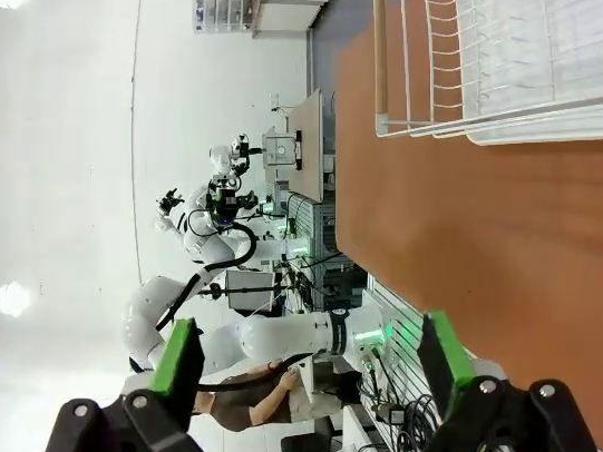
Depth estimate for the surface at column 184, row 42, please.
3.62 m.

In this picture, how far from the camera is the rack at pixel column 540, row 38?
0.35 m.

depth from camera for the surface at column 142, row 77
3.56 m.

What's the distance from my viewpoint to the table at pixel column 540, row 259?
0.39 m.

